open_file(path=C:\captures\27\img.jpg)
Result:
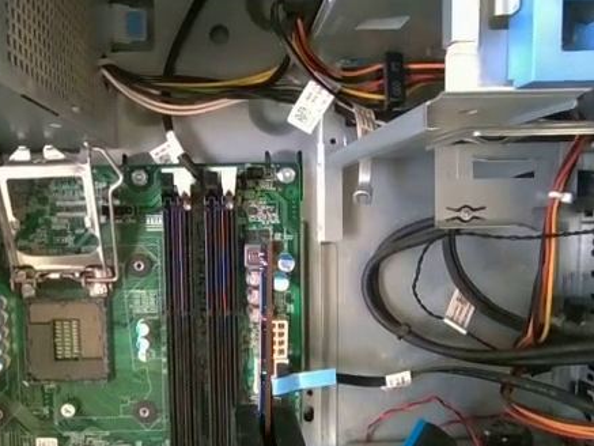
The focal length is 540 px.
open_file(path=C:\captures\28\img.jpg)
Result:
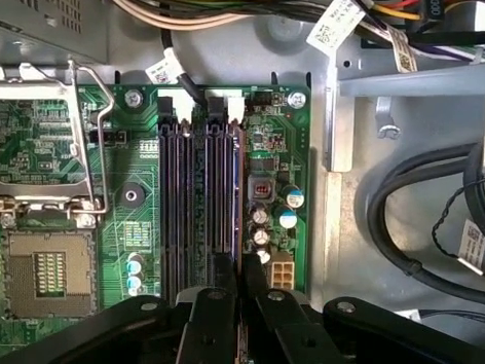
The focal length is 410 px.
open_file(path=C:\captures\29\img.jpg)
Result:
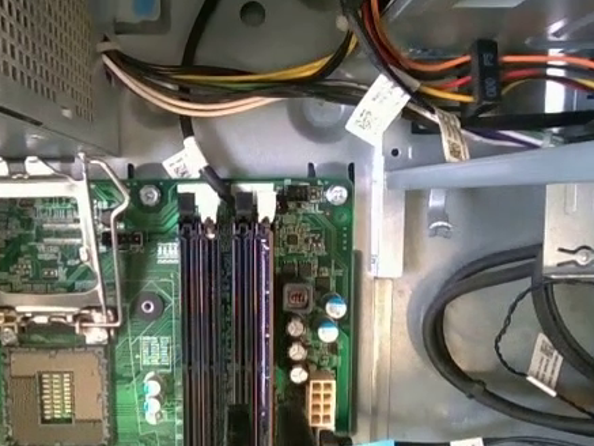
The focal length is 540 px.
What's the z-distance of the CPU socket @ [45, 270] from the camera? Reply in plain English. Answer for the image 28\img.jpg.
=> 0.18 metres or so.
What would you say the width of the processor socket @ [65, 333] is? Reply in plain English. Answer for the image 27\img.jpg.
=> It measures about 0.04 metres.
